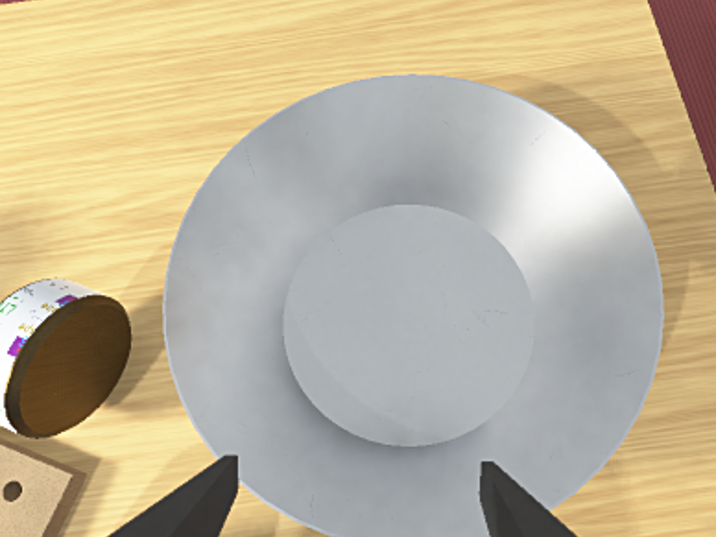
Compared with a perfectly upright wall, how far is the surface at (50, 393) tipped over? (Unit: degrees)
0°
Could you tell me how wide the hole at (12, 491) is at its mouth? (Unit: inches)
0.5 inches
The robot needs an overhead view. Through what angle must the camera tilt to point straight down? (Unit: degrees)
22°
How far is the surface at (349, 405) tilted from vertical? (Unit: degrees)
90°
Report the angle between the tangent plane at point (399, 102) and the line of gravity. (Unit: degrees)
33°
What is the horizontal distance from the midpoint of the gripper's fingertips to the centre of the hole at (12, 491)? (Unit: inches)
8.5 inches
